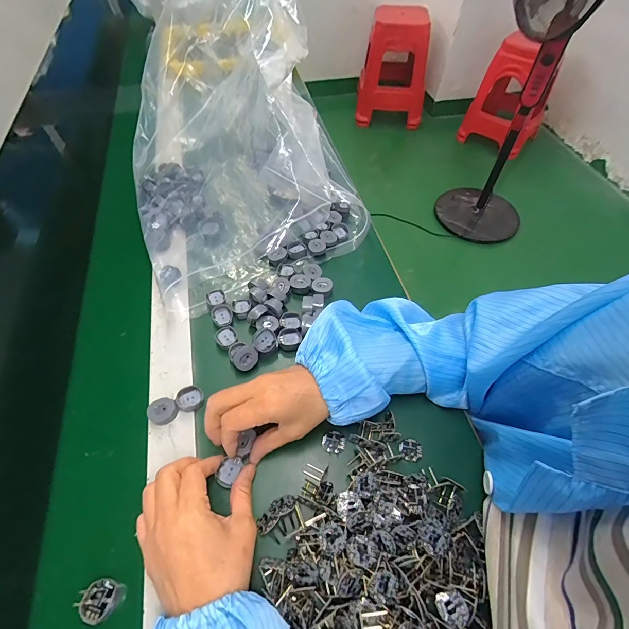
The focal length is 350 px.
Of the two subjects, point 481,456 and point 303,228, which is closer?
point 481,456

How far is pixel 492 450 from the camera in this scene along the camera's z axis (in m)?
0.34

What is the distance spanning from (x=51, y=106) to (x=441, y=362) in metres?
1.39

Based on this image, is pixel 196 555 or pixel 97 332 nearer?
pixel 196 555

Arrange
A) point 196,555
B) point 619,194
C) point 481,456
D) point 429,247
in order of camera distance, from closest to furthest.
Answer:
point 196,555 → point 481,456 → point 429,247 → point 619,194

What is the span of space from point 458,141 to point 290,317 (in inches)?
79.35

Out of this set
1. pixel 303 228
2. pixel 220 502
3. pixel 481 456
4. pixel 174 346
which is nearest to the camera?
pixel 220 502

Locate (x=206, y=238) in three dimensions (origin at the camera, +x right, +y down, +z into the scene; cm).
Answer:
(-16.3, -11.5, 51.8)

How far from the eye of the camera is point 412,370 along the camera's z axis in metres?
0.36

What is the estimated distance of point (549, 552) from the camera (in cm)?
25.4

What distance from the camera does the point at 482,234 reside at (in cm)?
153.0

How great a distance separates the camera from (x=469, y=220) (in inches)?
61.31

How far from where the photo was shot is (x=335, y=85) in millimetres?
2174

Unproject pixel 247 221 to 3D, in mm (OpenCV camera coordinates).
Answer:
(-108, -151, 560)

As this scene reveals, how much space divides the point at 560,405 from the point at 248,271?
0.40 m

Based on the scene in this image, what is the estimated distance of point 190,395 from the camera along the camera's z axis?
383 millimetres

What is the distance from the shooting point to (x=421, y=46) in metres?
1.71

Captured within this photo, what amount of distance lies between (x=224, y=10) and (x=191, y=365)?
58.6 cm

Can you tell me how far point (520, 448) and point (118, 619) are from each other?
381 millimetres

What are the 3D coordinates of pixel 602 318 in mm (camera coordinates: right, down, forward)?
(195, 3, 233)

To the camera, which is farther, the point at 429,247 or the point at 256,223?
the point at 429,247

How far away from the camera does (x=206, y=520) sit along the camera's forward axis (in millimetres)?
272

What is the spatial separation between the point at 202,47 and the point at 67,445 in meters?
0.62
